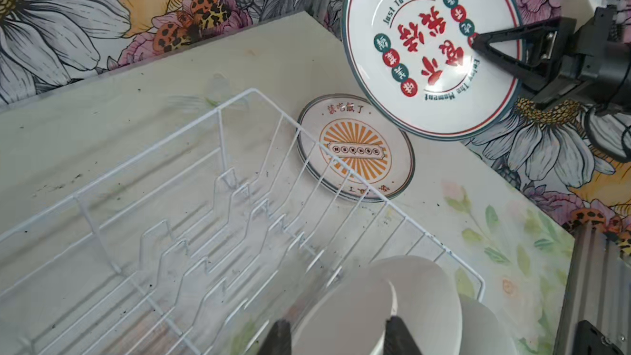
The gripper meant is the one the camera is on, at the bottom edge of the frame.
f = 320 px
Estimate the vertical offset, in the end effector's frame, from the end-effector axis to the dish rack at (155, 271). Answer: The gripper should go 170mm down.
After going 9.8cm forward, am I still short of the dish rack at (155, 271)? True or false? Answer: true
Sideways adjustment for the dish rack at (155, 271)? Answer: Approximately 193mm to the left.
